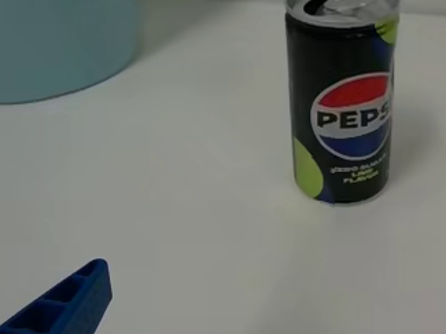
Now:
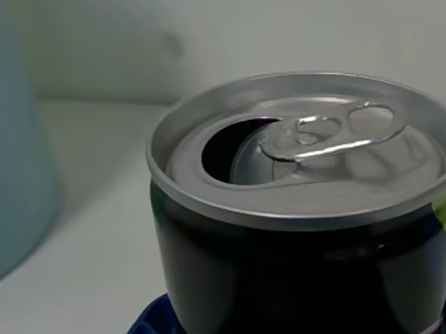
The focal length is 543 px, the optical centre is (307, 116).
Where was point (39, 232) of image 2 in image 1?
[121, 53]
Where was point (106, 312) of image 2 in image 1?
[165, 98]
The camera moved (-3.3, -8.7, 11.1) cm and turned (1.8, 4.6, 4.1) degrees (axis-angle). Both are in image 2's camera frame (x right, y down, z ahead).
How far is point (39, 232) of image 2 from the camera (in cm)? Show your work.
Same point in image 1: (121, 53)
Lens distortion: small
Without the rotation = (121, 53) rotated by (-1.8, -4.6, -4.1) degrees = (68, 84)
Parallax in y = 84 - 232 = -148 px
Pixels from centre = 84 - 116 = -32 px
Depth = (focal length · move down - pixels from centre · move ahead) / parallax = (543 · (-8.7) - (-32) · 11.1) / (-148) = (-4724.1 - (-355.2)) / (-148) = -4368.9 / (-148) = 29.5 cm
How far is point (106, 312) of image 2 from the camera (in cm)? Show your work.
Same point in image 1: (165, 98)
Lens distortion: small
Without the rotation = (165, 98) rotated by (-1.8, -4.6, -4.1) degrees = (117, 127)
Parallax in y = 127 - 312 = -185 px
Pixels from centre = 127 - 116 = 11 px
Depth = (focal length · move down - pixels from centre · move ahead) / parallax = (543 · (-8.7) - 11 · 11.1) / (-185) = (-4724.1 - 122.1) / (-185) = -4846.2 / (-185) = 26.2 cm
